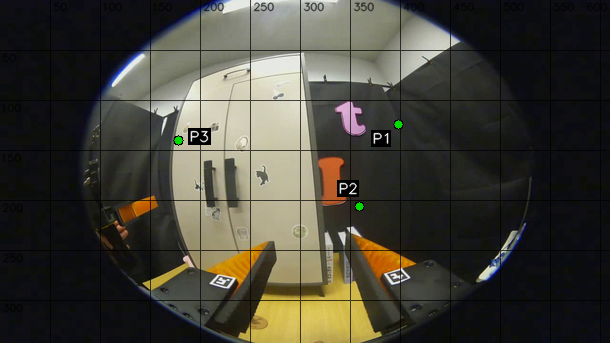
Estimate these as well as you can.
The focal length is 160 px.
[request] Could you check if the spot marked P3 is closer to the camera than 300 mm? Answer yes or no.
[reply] No
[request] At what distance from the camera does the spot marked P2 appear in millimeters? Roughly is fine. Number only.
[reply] 877
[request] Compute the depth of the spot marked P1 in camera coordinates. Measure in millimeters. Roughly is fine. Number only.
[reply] 866
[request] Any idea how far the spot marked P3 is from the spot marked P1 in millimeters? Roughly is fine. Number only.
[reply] 1227
